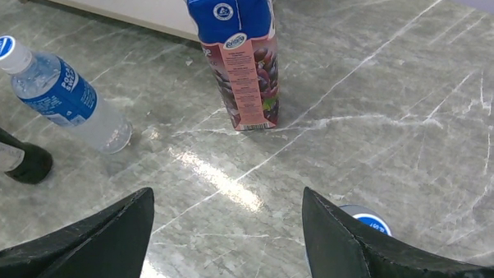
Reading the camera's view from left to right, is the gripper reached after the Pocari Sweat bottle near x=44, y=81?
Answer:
Yes.
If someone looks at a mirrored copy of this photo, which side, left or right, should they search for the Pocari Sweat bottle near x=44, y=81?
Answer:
Right.
